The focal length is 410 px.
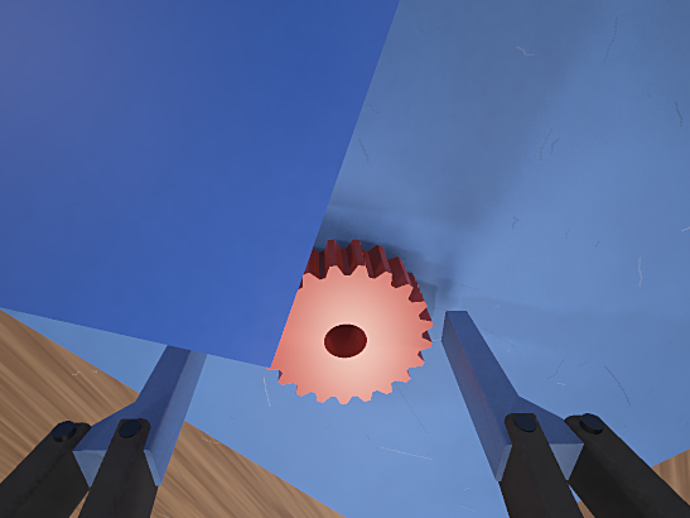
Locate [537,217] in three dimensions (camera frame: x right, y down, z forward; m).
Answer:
(0.062, -0.013, 0.136)

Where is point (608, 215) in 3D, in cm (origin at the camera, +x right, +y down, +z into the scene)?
(8.4, -1.4, 13.8)

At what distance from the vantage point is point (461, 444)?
187 mm

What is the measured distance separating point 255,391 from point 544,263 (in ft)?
0.385

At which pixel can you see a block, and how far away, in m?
(141, 133), 0.044 m

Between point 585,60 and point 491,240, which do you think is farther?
point 491,240

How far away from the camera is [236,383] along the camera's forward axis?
161mm

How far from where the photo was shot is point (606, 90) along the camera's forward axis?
11.9 centimetres

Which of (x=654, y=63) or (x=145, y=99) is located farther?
(x=654, y=63)

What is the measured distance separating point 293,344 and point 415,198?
0.060m

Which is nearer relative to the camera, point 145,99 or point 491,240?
point 145,99

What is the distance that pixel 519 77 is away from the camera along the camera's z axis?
11.5 cm

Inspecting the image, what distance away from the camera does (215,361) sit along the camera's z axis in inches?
6.11

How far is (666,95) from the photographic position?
12.1cm

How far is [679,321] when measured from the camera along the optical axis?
16.1cm

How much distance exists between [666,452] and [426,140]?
0.192 meters

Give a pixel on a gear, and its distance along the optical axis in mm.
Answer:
(362, 305), 126 mm

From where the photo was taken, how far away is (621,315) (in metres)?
0.158
